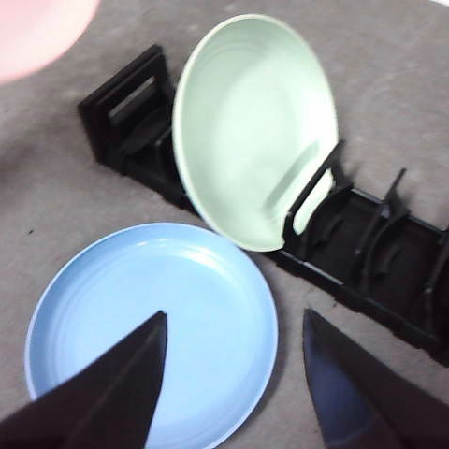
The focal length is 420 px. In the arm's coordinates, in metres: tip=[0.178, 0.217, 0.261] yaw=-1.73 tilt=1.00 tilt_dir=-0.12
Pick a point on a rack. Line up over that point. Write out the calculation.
Rack: at (434, 311)
Where the gripper would land: below the picture
Error right in the picture ≈ 0.158 m
Error up in the picture ≈ 0.102 m
Picture right, in the arm's axes = (cos(yaw), sin(yaw)) = (cos(-1.73), sin(-1.73)) = (-0.159, -0.987)
Picture up, in the arm's axes = (-sin(yaw), cos(yaw)) = (0.987, -0.159)
Move = error right · picture right + error up · picture up = 0.158 · (-0.159, -0.987) + 0.102 · (0.987, -0.159) = (0.076, -0.172) m
New position = tip + move = (0.178, 0.217) + (0.076, -0.172) = (0.254, 0.045) m
Distance to move = √(0.076² + (-0.172)²) = 0.188 m
Lined up already (within 0.02 m)? 0.188 ≥ 0.02, so no
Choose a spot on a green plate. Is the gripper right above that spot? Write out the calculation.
Green plate: at (255, 125)
Where the gripper would land: below the picture
Error right in the picture ≈ 0.012 m
Error up in the picture ≈ 0.260 m
Picture right, in the arm's axes = (cos(yaw), sin(yaw)) = (cos(-1.73), sin(-1.73)) = (-0.159, -0.987)
Picture up, in the arm's axes = (-sin(yaw), cos(yaw)) = (0.987, -0.159)
Move = error right · picture right + error up · picture up = 0.012 · (-0.159, -0.987) + 0.260 · (0.987, -0.159) = (0.255, -0.053) m
New position = tip + move = (0.178, 0.217) + (0.255, -0.053) = (0.433, 0.164) m
Distance to move = √(0.255² + (-0.053)²) = 0.260 m
Lined up (within 0.02 m)? 0.260 ≥ 0.02, so no
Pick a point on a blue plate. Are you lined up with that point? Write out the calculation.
Blue plate: at (181, 270)
Where the gripper would land: below the picture
Error right in the picture ≈ -0.061 m
Error up in the picture ≈ 0.146 m
Picture right, in the arm's axes = (cos(yaw), sin(yaw)) = (cos(-1.73), sin(-1.73)) = (-0.159, -0.987)
Picture up, in the arm's axes = (-sin(yaw), cos(yaw)) = (0.987, -0.159)
Move = error right · picture right + error up · picture up = -0.061 · (-0.159, -0.987) + 0.146 · (0.987, -0.159) = (0.154, 0.037) m
New position = tip + move = (0.178, 0.217) + (0.154, 0.037) = (0.332, 0.254) m
Distance to move = √(0.154² + 0.037²) = 0.158 m
Lined up (within 0.02 m)? 0.158 ≥ 0.02, so no
